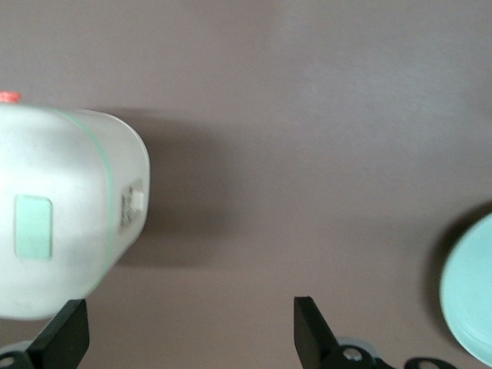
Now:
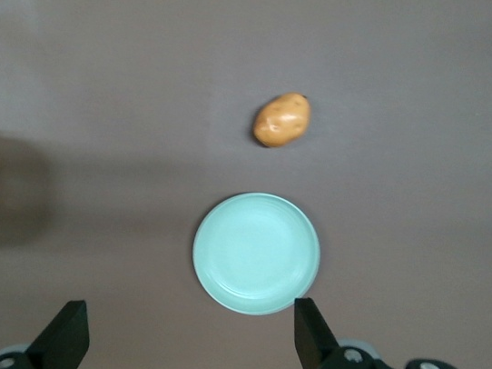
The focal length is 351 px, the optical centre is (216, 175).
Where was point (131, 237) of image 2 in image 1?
[338, 258]
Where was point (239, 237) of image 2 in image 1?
out of view
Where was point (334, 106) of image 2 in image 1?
out of view
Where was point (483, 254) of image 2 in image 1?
out of view
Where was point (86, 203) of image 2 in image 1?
[277, 209]
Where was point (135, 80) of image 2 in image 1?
[359, 27]
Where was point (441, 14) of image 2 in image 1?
out of view
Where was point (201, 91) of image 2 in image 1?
[461, 41]
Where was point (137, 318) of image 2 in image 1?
hidden
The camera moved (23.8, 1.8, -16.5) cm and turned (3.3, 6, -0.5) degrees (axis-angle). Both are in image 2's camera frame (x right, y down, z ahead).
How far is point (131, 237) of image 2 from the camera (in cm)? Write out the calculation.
Same point in image 1: (338, 258)
Lens distortion: small
Without the rotation = (338, 258) rotated by (-3.3, -6, 0.5) degrees = (299, 278)
Parallax in x = 299 - 131 = 168 px
Pixels from centre = 299 - 216 = 83 px
Depth = (focal length * move right - pixels from centre * move ahead) / parallax = (351 * 23.8 - 83 * (-16.5)) / 168 = (8353.8 - (-1369.5)) / 168 = 9723.3 / 168 = 57.9 cm
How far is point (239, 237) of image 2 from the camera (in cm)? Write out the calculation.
Same point in image 1: out of view, so can't triangulate
Depth by eye ≈ 56.5 cm
